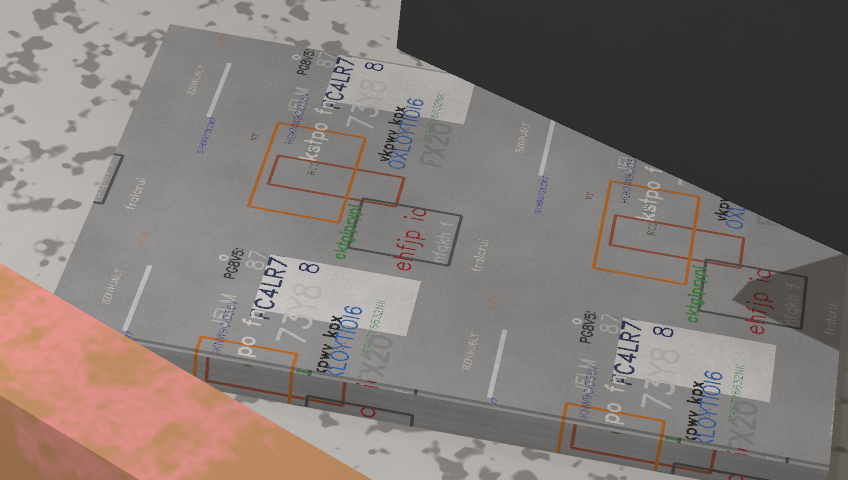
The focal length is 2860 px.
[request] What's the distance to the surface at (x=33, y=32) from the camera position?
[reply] 846 millimeters.
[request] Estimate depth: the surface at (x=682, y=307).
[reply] 756 millimeters.
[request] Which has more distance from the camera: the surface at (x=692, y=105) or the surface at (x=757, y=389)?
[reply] The surface at (x=757, y=389).
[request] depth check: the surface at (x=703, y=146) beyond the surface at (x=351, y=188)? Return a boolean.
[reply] False
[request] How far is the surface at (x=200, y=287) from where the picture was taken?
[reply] 744 millimeters.
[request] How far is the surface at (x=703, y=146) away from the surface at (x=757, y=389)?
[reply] 140 millimeters.
